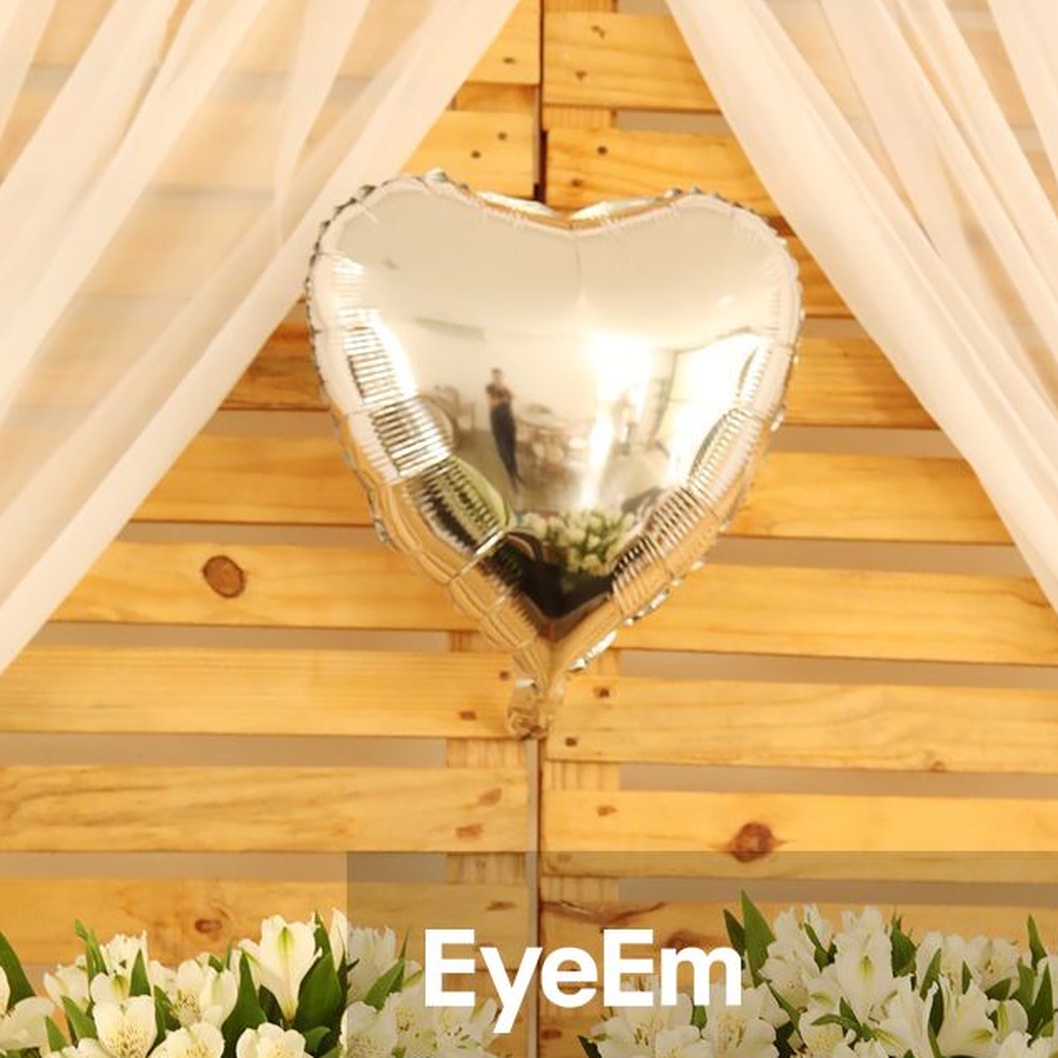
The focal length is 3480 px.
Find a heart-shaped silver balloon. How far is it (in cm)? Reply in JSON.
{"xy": [553, 396], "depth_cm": 221.8}
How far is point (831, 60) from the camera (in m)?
2.363
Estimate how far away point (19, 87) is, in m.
2.253
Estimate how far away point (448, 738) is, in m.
2.451
